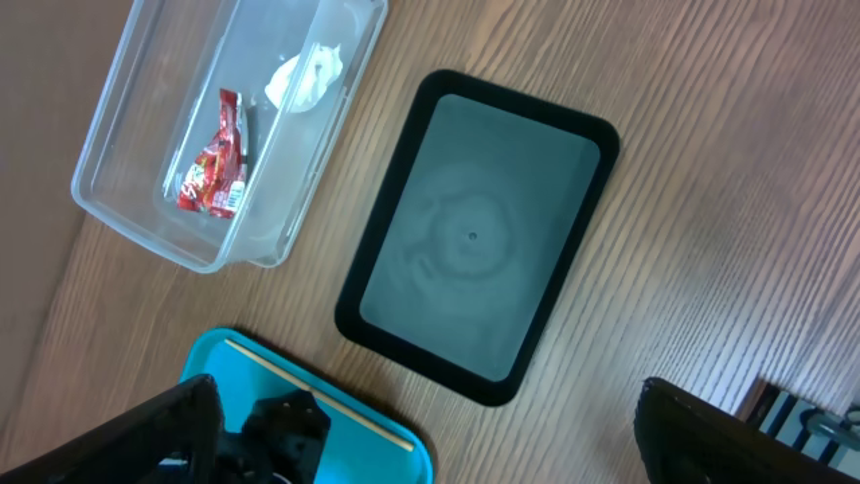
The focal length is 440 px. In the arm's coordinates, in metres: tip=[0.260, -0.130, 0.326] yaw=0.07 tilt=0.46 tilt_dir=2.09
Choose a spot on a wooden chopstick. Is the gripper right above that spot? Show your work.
Wooden chopstick: at (398, 441)
Spot straight below the gripper: (500, 271)
Offset right in the picture ~ -0.100 m
Offset up in the picture ~ -0.175 m
Picture right, in the arm's axes = (cos(yaw), sin(yaw)) = (cos(0.07), sin(0.07)) = (0.998, 0.070)
Picture up, in the arm's axes = (-sin(yaw), cos(yaw)) = (-0.070, 0.998)
Move = offset right * picture right + offset up * picture up = -0.100 * (0.998, 0.070) + (-0.175) * (-0.070, 0.998) = (-0.088, -0.182) m
Goal = tip + move = (0.260, -0.130) + (-0.088, -0.182) = (0.172, -0.312) m
Distance to move = sqrt((-0.088)**2 + (-0.182)**2) = 0.202 m
Lined up (within 0.02 m)? 0.202 >= 0.02, so no
